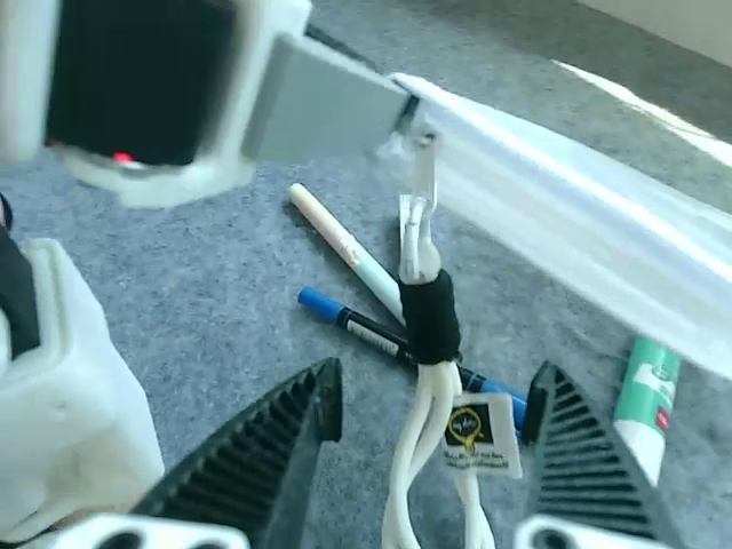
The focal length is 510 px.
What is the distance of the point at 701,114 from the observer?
394 millimetres

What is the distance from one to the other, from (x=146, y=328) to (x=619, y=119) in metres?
0.356

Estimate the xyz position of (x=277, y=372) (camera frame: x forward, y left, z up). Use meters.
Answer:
(0.242, 0.048, -0.046)

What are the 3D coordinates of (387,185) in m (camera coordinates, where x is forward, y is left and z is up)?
(0.342, -0.005, 0.059)

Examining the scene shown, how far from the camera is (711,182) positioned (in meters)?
0.338

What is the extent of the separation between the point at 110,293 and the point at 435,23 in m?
0.409

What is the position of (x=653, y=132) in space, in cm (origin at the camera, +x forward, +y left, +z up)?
(37.9, -20.0, 10.5)

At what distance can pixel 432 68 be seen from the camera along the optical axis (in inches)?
17.99

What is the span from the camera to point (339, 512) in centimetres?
19.8

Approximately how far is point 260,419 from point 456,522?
12.4 cm

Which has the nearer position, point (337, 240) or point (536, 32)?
point (337, 240)

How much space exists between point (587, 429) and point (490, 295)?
0.178 metres

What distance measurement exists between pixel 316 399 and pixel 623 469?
0.061m

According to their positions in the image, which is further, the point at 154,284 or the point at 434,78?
the point at 434,78

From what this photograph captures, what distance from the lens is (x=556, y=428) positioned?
10.0 cm

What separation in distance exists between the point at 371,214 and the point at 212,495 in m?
0.252

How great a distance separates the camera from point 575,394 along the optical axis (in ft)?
0.360

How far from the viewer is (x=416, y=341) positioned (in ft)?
0.548

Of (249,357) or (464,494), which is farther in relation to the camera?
(249,357)

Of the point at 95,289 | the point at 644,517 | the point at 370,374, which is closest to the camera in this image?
the point at 644,517

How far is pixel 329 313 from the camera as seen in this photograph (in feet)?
0.838

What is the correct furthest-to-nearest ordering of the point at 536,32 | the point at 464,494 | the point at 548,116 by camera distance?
the point at 536,32 → the point at 548,116 → the point at 464,494

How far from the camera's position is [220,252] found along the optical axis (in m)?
0.301
